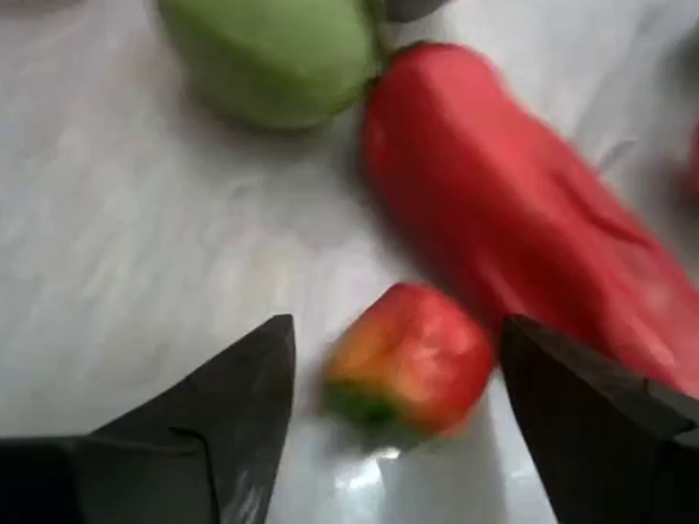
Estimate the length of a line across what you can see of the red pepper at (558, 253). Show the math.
Physical size ≈ 3.9 cm
Opposite edges: (486, 320), (616, 201)
Size in the image = sqrt((616 - 486)^2 + (320 - 201)^2) = 176 px
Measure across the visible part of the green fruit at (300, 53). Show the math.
Physical size ≈ 4.3 cm
Opposite edges: (179, 53), (375, 53)
Size in the image = 375 - 179 = 196 px
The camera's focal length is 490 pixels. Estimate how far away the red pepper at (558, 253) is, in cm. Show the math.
Depth = focal length * physical size / size in the image = 490 * 3.9 / 176 = 10.9 cm
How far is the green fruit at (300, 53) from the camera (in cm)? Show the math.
Depth = focal length * physical size / size in the image = 490 * 4.3 / 196 = 10.8 cm
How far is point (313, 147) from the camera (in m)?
0.138
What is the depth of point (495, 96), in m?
0.112
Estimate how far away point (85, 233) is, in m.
0.116
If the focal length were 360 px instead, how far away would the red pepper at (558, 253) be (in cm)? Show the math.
Depth = focal length * physical size / size in the image = 360 * 3.9 / 176 = 8.0 cm
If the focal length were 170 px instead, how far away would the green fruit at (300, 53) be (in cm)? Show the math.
Depth = focal length * physical size / size in the image = 170 * 4.3 / 196 = 3.7 cm
